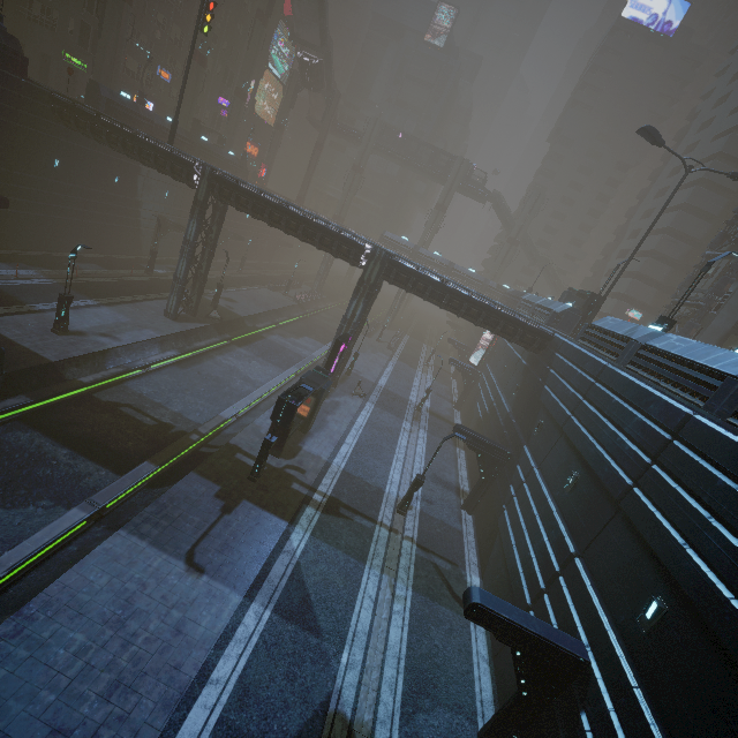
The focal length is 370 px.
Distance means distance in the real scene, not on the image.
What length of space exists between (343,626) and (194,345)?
74.3 feet

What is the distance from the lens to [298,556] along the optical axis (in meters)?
15.2

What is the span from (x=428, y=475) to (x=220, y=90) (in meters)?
61.4

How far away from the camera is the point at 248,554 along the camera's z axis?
14.3 meters

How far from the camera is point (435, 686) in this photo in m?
12.8

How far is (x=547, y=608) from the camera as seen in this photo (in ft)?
42.1

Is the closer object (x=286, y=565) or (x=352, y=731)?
(x=352, y=731)

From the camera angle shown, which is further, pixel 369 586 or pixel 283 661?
pixel 369 586

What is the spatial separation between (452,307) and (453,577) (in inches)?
638

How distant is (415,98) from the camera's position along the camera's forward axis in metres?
73.4

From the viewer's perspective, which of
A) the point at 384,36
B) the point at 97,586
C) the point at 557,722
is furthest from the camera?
the point at 384,36

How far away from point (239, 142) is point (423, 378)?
53.0 meters

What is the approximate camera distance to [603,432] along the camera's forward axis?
14.5m

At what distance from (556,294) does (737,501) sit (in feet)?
222

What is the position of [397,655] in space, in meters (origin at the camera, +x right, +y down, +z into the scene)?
(1.01, 10.28, 13.23)

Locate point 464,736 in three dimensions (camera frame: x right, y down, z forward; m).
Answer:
(3.05, 11.76, 11.82)

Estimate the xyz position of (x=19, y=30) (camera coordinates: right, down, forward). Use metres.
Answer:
(-33.67, -32.56, 35.50)

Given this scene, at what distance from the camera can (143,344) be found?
25266mm

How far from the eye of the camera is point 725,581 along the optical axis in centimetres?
805

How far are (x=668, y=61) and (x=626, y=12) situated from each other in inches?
446

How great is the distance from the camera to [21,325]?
20.9 m

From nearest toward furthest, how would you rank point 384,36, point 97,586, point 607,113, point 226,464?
1. point 97,586
2. point 226,464
3. point 607,113
4. point 384,36
